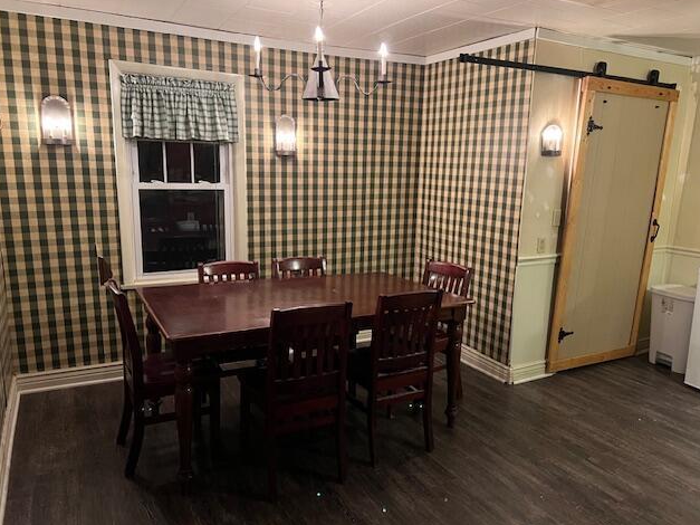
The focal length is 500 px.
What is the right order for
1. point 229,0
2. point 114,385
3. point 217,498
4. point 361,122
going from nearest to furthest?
1. point 217,498
2. point 229,0
3. point 114,385
4. point 361,122

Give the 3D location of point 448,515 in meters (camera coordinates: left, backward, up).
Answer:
(-0.46, -2.34, -1.17)

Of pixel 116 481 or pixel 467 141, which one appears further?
pixel 467 141

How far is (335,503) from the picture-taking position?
94.6 inches

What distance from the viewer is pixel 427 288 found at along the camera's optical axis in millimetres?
3318

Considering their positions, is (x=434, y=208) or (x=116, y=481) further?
(x=434, y=208)

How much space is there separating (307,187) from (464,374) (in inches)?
77.8

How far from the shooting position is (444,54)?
418cm

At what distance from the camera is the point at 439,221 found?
4.44 m

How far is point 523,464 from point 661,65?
3.30 meters

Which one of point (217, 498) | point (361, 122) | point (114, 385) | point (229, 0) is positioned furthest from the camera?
point (361, 122)

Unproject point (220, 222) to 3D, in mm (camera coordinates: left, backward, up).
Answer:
(1039, -4047, 319)

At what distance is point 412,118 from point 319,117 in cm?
90

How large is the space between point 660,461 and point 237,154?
3.42 m

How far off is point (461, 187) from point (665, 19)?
5.60 ft

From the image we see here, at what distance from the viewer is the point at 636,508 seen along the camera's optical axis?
7.94 feet

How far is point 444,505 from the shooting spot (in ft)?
7.90

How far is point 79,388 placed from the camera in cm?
357

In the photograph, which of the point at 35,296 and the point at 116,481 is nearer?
the point at 116,481

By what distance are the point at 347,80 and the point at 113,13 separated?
176 cm

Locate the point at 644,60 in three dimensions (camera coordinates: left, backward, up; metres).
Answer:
(-2.28, -3.87, 1.56)

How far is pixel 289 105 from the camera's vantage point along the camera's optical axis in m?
3.99

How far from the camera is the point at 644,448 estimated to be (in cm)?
296
